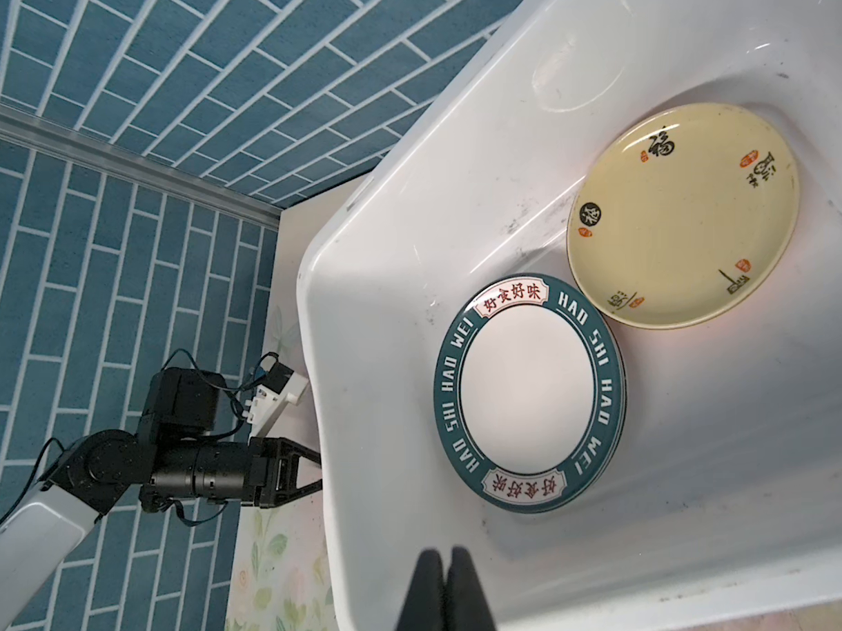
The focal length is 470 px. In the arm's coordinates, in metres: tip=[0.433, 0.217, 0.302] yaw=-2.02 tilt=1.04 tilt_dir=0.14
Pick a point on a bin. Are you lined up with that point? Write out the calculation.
Bin: at (838, 446)
Going straight down, the gripper lands at: (746, 504)
Error right in the picture ≈ 0.050 m
Error up in the picture ≈ 0.030 m
Picture right, in the arm's axes = (cos(yaw), sin(yaw)) = (cos(-2.02), sin(-2.02)) = (-0.434, -0.901)
Picture up, in the arm's axes = (-sin(yaw), cos(yaw)) = (0.901, -0.434)
Move = error right · picture right + error up · picture up = 0.050 · (-0.434, -0.901) + 0.030 · (0.901, -0.434) = (0.005, -0.058) m
Target = tip + move = (0.433, 0.217) + (0.005, -0.058) = (0.438, 0.159) m
Length of the move = √(0.005² + (-0.058)²) = 0.058 m
Lined up (within 0.02 m)? 0.058 ≥ 0.02, so no
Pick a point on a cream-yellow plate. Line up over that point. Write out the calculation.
Cream-yellow plate: at (685, 216)
Going straight down, the gripper lands at: (746, 504)
Error right in the picture ≈ 0.001 m
Error up in the picture ≈ 0.175 m
Picture right, in the arm's axes = (cos(yaw), sin(yaw)) = (cos(-2.02), sin(-2.02)) = (-0.434, -0.901)
Picture up, in the arm's axes = (-sin(yaw), cos(yaw)) = (0.901, -0.434)
Move = error right · picture right + error up · picture up = 0.001 · (-0.434, -0.901) + 0.175 · (0.901, -0.434) = (0.157, -0.077) m
Target = tip + move = (0.433, 0.217) + (0.157, -0.077) = (0.590, 0.140) m
Length of the move = √(0.157² + (-0.077)²) = 0.175 m
Lined up before moving (within 0.02 m)? 0.175 ≥ 0.02, so no
